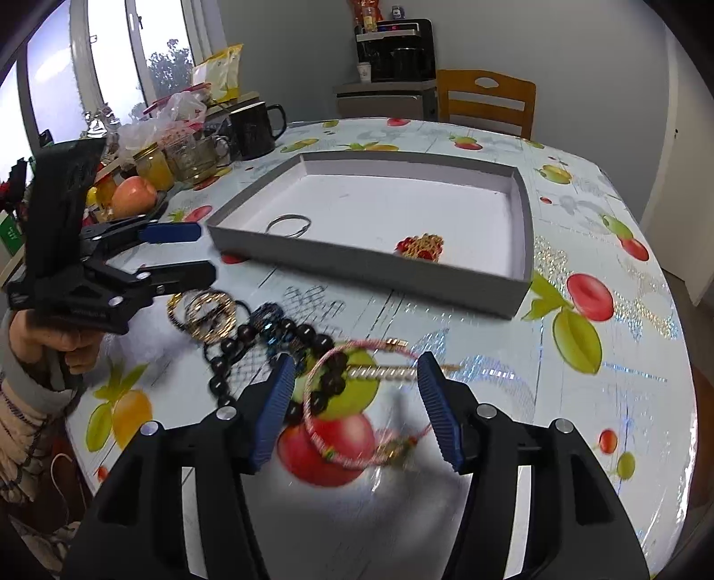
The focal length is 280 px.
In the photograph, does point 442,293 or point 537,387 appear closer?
point 537,387

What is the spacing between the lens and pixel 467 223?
9.45 inches

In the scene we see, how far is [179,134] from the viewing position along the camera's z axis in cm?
50.2

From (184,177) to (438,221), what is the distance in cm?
50.7

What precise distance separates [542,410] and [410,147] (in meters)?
0.436

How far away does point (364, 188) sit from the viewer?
1.028 feet

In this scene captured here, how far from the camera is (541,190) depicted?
0.929 ft

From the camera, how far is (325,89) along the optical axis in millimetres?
1307

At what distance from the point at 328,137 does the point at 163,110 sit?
0.478 m

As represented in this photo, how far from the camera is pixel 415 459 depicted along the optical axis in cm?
11.8

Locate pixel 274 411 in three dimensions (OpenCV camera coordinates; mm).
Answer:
(-27, 40, 85)

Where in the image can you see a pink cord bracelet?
(357, 401)

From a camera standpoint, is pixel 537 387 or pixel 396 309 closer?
pixel 537 387

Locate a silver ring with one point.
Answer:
[288, 224]

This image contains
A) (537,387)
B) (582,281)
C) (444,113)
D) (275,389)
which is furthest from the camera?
(444,113)

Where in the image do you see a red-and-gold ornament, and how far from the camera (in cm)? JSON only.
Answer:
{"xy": [420, 246], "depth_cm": 20.1}

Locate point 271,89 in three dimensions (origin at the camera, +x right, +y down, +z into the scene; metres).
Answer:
(-0.398, -0.987, 1.025)

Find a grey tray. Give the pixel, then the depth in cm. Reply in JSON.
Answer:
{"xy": [357, 263], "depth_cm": 18.9}

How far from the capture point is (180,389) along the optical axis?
16.1 cm

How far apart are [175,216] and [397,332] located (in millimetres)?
416

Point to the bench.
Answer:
(625, 356)

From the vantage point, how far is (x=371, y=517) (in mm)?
100
